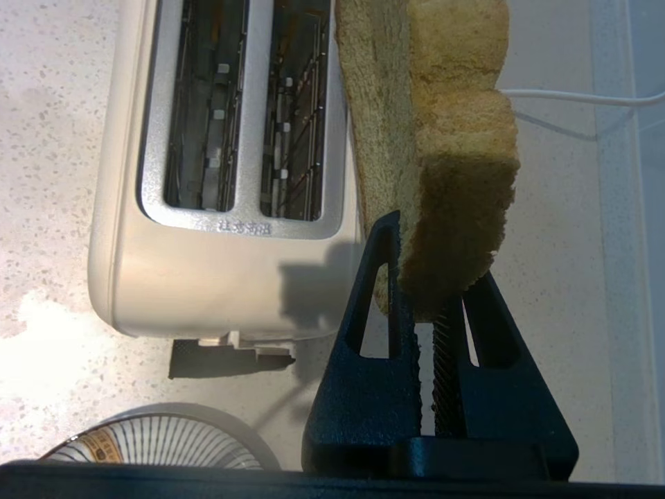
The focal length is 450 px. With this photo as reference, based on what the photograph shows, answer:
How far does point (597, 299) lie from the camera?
0.46 metres

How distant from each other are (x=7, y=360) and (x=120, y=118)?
0.654ft

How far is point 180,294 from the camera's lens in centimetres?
18.2

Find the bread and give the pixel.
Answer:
(443, 125)

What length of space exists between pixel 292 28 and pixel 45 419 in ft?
0.91

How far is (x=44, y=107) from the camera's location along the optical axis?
33.1cm

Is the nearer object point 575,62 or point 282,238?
point 282,238

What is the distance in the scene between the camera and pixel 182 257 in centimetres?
18.3

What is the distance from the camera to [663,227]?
43.1 cm

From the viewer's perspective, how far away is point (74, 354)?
308mm

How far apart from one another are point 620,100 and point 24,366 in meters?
0.59

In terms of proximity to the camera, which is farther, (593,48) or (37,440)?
(593,48)

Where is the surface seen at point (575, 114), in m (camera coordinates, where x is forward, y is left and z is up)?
(0.499, -0.286, 0.159)

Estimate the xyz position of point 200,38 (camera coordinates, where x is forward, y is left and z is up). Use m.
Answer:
(0.206, 0.059, 0.095)

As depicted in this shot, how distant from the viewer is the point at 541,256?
45.4 cm

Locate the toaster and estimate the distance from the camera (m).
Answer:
[207, 207], 0.194 m

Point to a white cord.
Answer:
(623, 101)

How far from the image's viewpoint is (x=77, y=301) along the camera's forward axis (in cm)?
31.4

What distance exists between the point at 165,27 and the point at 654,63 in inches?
18.94
